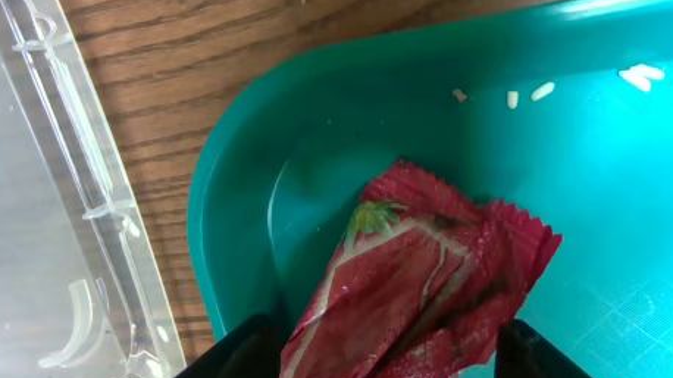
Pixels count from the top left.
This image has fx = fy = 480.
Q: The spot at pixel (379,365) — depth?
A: 102 millimeters
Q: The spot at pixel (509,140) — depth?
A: 104 millimeters
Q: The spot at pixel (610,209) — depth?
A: 102 millimeters
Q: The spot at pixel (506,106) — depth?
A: 101 millimeters
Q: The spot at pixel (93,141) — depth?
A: 142 millimeters
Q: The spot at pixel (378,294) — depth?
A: 105 millimeters
